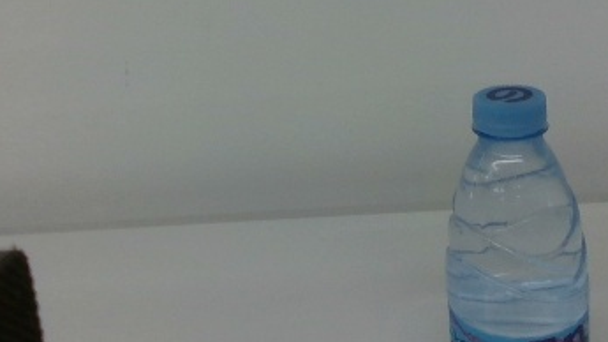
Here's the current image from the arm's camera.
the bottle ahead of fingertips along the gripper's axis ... 201 millimeters
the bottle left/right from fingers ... Right 77 millimeters
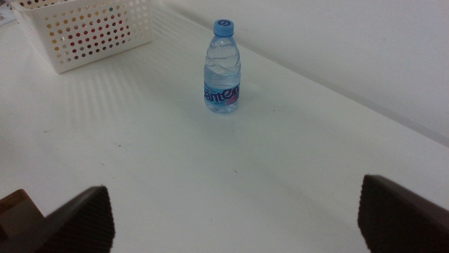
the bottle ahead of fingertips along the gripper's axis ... 416 millimeters
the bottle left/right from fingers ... Left 11 millimeters
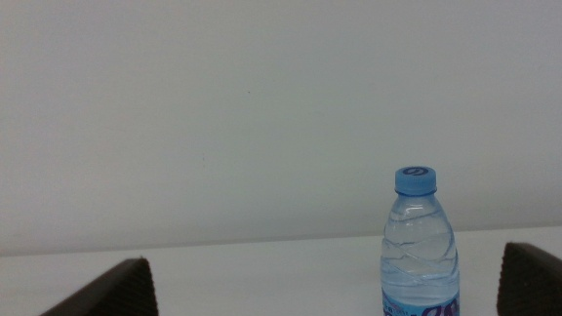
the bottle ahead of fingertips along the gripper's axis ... 201 millimeters
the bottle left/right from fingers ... Right 78 millimeters
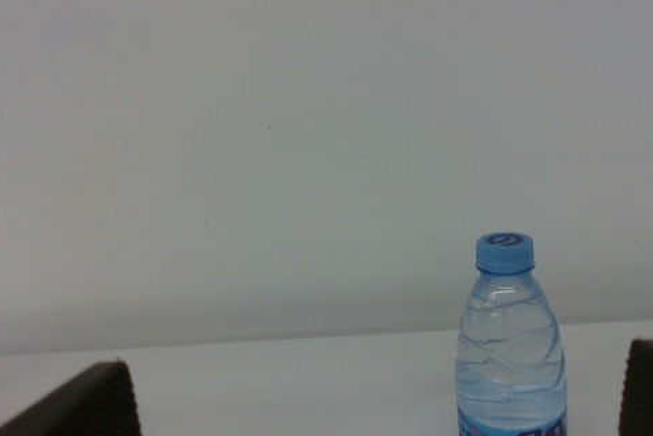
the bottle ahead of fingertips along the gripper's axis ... 201 millimeters
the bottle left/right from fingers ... Right 77 millimeters
